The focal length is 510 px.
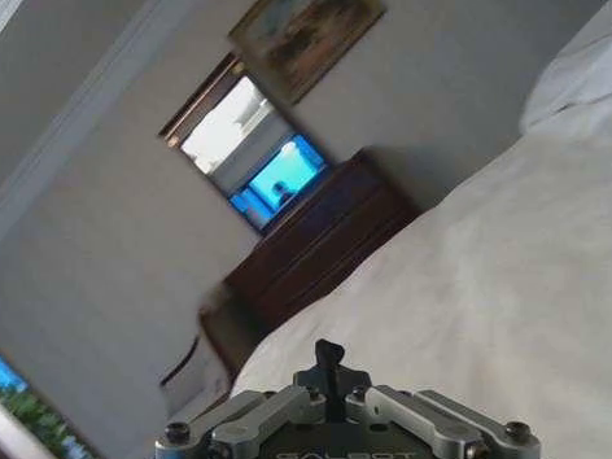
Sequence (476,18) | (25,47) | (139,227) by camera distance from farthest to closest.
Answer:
(139,227)
(476,18)
(25,47)

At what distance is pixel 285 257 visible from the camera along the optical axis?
117.37 inches

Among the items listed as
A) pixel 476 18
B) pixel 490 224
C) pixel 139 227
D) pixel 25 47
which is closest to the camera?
pixel 490 224

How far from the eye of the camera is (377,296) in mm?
927

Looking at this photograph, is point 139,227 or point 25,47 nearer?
point 25,47

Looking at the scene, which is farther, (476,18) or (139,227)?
(139,227)

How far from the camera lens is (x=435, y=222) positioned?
115.0 centimetres

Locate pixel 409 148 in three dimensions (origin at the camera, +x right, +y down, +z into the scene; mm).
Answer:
(649, -506, 3246)

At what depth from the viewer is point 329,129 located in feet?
10.850

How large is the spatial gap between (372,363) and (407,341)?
0.062 metres

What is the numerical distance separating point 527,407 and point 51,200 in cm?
391.2

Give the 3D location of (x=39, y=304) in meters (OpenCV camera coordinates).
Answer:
(-2.057, 0.577, 3.874)

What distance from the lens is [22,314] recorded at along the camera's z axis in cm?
391.7

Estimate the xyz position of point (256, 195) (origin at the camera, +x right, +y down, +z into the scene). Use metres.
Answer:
(-0.332, -0.226, 3.431)

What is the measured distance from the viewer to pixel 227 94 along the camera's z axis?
3343mm

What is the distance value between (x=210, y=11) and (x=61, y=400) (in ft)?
10.347

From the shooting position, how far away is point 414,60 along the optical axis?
315.3cm

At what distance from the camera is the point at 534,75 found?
119.46 inches

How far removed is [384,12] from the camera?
10.288ft

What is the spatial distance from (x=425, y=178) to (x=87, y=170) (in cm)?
233.5

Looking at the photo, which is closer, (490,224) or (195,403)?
(490,224)

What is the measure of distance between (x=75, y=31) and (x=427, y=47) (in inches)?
80.18

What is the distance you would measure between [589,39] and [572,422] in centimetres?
107.3
